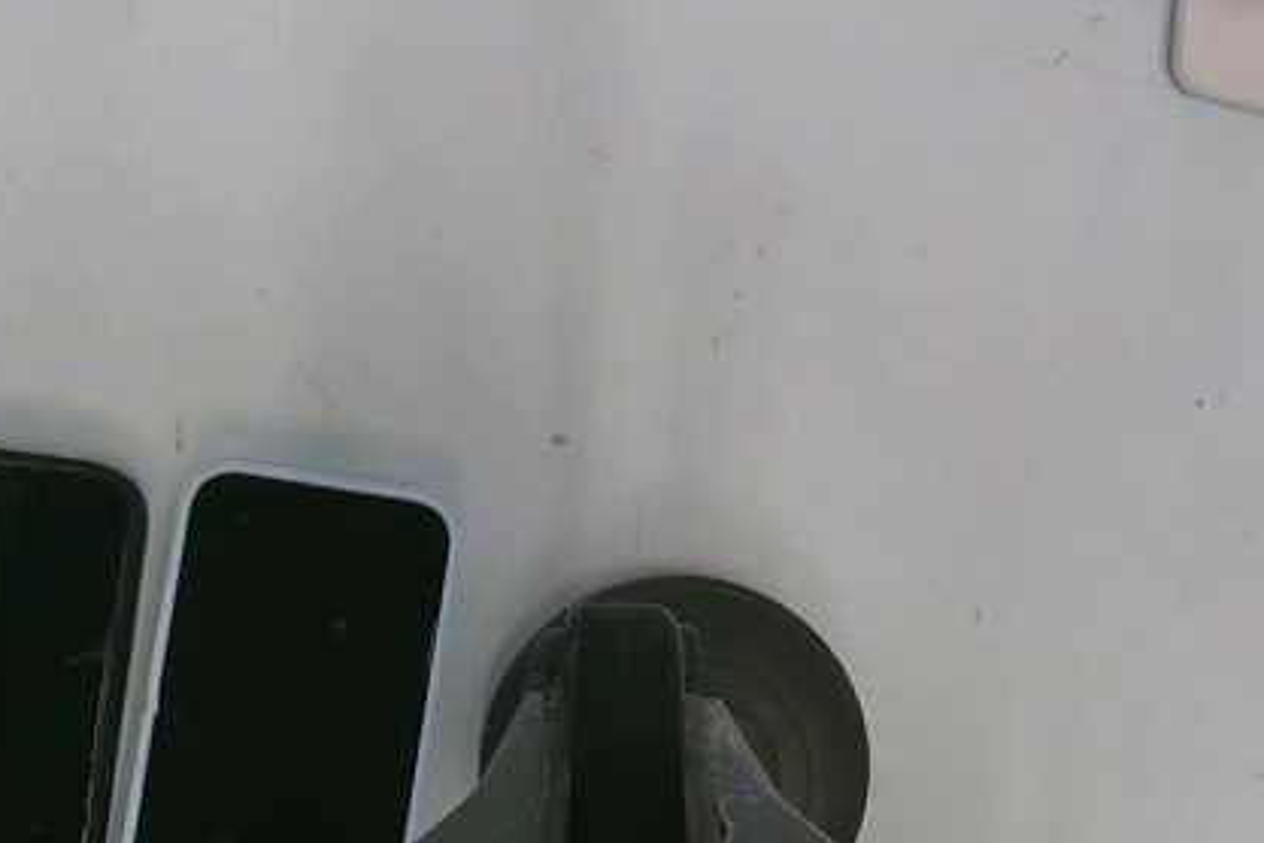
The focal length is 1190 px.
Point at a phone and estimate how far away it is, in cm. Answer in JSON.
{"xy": [268, 799], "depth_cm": 31.8}
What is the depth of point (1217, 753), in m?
0.400
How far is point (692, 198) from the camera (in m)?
0.361
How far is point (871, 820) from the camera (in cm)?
36.9
